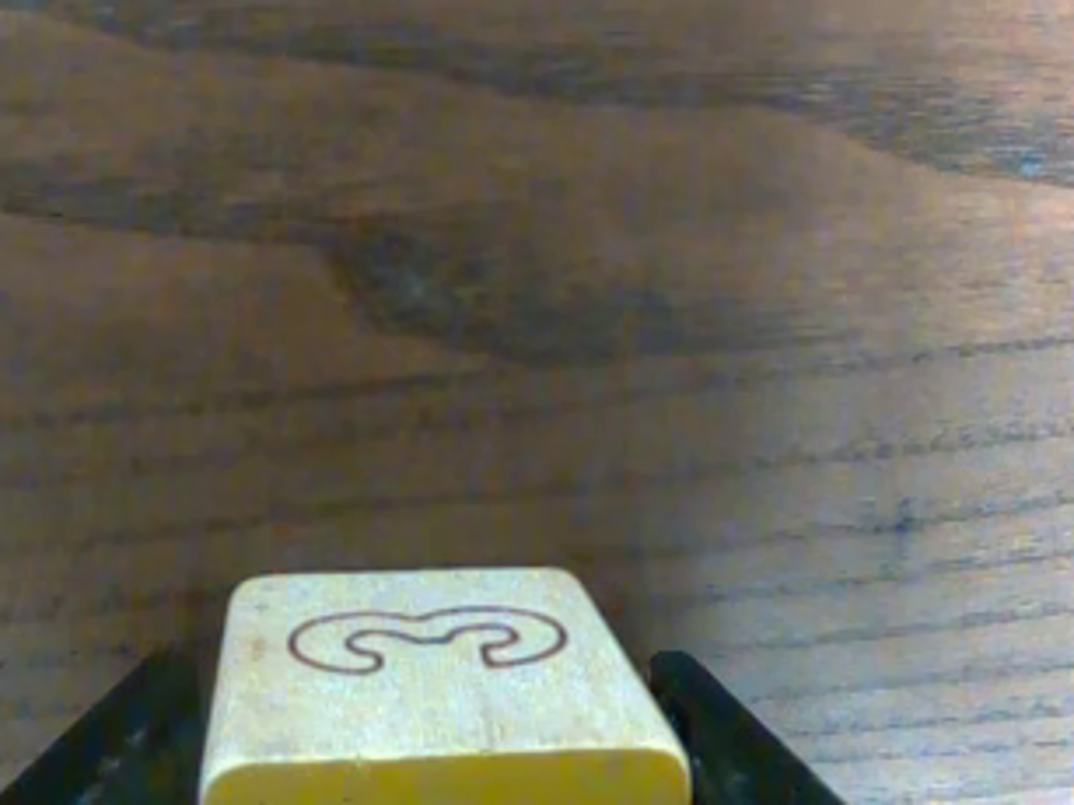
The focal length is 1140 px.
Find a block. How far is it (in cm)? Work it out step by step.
Location: (442, 789)
Edges: (208, 757), (683, 757)
Size in pixels = 683 - 208 = 475 px
Physical size: about 2.9 cm
Depth = focal length * physical size / size in pixels = 1140 * 2.9 / 475 = 7.0 cm
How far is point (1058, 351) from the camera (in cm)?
10.0
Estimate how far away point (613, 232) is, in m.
0.094
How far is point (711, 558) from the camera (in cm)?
10.0
